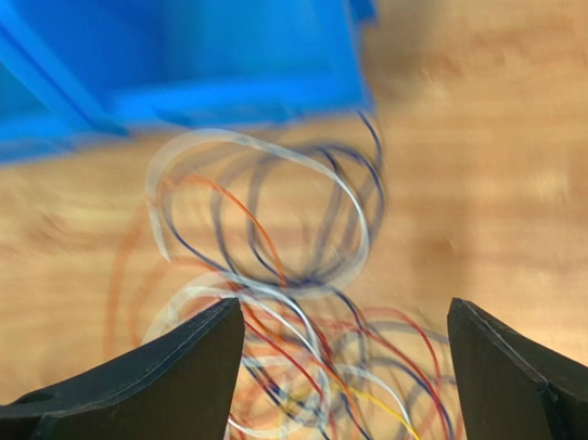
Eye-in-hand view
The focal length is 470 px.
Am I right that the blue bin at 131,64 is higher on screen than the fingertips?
Yes.

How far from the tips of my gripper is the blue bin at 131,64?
21.3 cm.

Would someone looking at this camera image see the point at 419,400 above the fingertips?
No.

